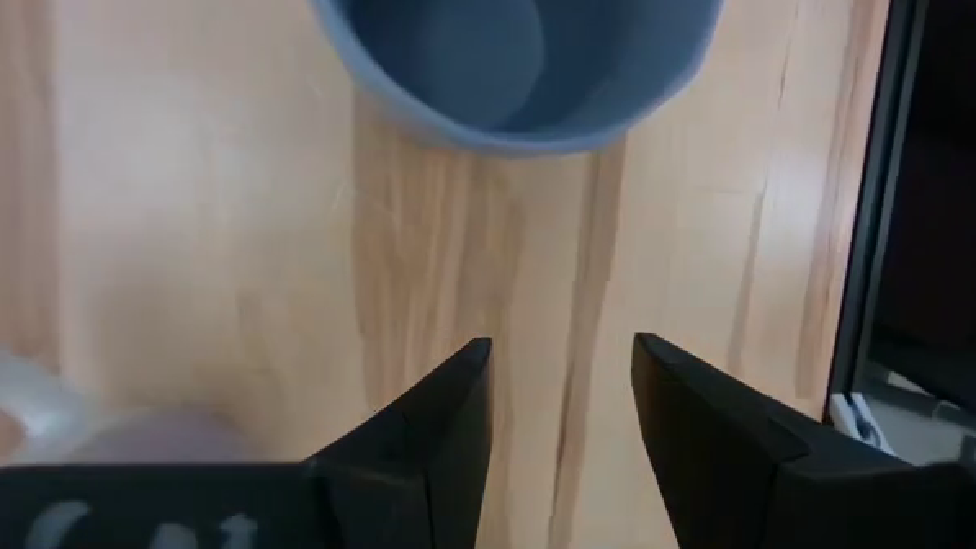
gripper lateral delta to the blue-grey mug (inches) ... 0.3 to the left
